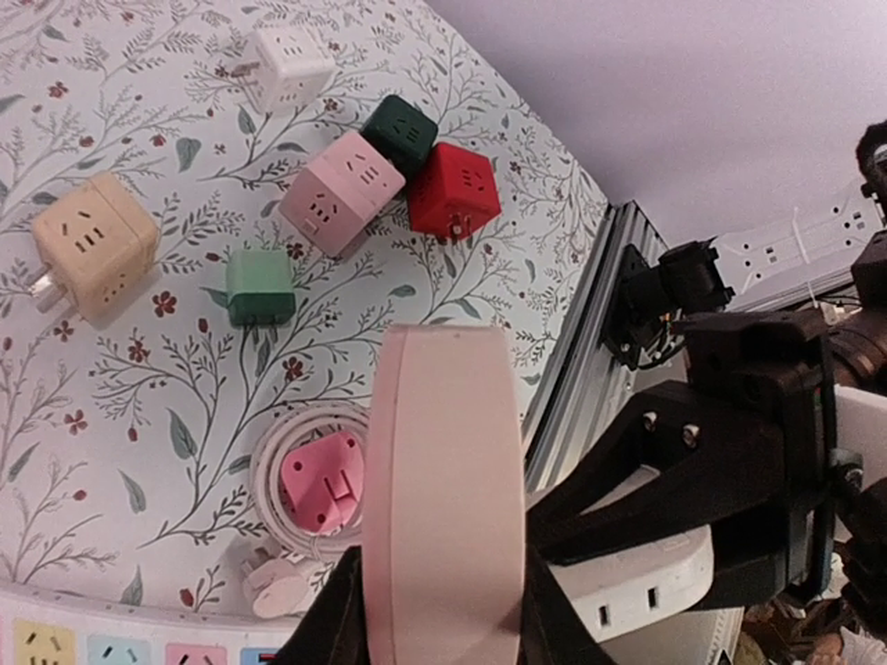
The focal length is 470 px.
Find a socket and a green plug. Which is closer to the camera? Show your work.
Socket: pixel (97, 238), depth ≈ 20.0 cm
Green plug: pixel (259, 277), depth ≈ 28.3 cm
Compare the depths: 20.0 < 28.3
Closer: socket
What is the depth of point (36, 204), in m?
0.225
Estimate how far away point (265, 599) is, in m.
0.228
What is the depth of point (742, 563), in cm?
9.9
